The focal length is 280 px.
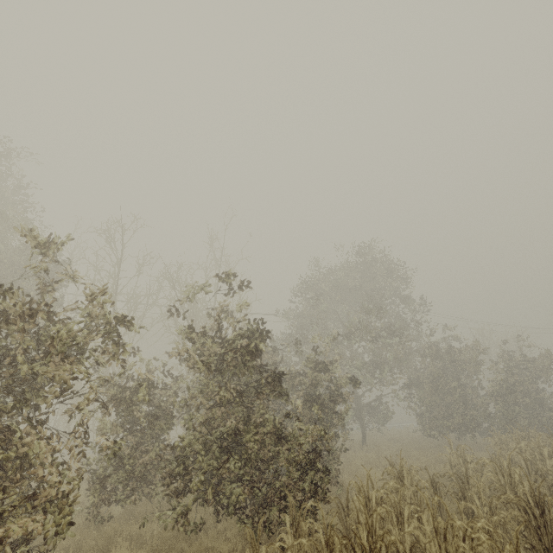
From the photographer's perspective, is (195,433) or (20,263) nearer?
(195,433)

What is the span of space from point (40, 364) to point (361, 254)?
17.9 meters

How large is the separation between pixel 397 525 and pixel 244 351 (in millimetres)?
4308

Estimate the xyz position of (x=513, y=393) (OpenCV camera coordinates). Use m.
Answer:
(13.65, 6.74, 15.91)

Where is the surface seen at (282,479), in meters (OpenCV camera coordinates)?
(0.15, 4.79, 6.51)

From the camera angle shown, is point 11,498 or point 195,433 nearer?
point 11,498

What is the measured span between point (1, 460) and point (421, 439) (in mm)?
24588

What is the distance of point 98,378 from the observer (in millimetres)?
4895

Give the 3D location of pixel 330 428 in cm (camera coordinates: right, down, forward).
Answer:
(197, 552, 1007)

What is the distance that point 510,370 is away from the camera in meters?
16.1

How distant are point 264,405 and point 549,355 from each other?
66.3 ft

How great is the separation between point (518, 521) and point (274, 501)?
512 cm

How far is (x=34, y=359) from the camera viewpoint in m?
4.17

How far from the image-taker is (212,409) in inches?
271

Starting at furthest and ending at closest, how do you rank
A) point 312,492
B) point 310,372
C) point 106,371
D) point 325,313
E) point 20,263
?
point 325,313
point 106,371
point 20,263
point 310,372
point 312,492

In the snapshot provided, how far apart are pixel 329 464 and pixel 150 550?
221 inches

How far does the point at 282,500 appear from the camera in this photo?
6.12 m

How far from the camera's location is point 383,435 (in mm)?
23328

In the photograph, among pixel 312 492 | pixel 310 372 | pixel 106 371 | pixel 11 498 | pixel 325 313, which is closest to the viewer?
pixel 11 498

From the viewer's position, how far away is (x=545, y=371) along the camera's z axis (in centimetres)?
1644

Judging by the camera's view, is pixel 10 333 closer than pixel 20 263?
Yes

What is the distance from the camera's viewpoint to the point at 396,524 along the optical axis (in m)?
5.13

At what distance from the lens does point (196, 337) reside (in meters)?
6.75
